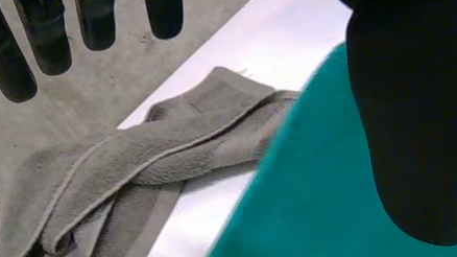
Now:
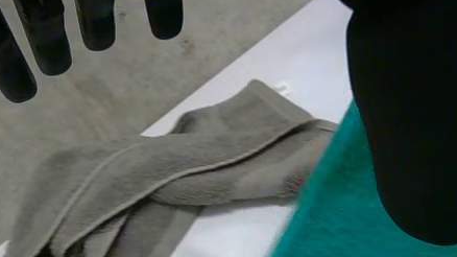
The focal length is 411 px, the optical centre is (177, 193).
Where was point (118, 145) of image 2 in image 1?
[94, 139]
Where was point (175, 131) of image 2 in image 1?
[148, 120]
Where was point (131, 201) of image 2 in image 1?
[116, 187]
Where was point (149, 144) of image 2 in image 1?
[125, 134]
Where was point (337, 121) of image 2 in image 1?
[299, 89]
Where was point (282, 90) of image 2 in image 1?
[244, 72]
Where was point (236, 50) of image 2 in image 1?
[195, 42]
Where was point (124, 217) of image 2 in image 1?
[110, 204]
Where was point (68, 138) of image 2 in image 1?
[41, 142]
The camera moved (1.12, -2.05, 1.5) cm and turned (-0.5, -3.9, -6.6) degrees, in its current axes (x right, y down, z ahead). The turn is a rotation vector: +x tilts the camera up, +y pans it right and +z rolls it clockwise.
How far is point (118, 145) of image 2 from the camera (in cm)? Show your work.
In image 1: (94, 139)
Lens distortion: small
Corrected for the turn = (94, 139) rotated by (0.5, 3.9, 6.6) degrees = (129, 128)
Disparity in y = 128 − 145 = -17 px
Pixels from centre = 128 − 193 = -65 px
Depth = (focal length × move down − pixels from centre × move ahead) ÷ disparity = (411 × (-2.05) − (-65) × 1.5) ÷ (-17) = (-842.55 − (-97.5)) ÷ (-17) = -745.05 ÷ (-17) = 43.8 cm
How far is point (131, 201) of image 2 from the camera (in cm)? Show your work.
In image 1: (116, 187)
Lens distortion: small
Corrected for the turn = (116, 187) rotated by (0.5, 3.9, 6.6) degrees = (146, 178)
Disparity in y = 178 − 201 = -23 px
Pixels from centre = 178 − 193 = -15 px
Depth = (focal length × move down − pixels from centre × move ahead) ÷ disparity = (411 × (-2.05) − (-15) × 1.5) ÷ (-23) = (-842.55 − (-22.5)) ÷ (-23) = -820.05 ÷ (-23) = 35.7 cm
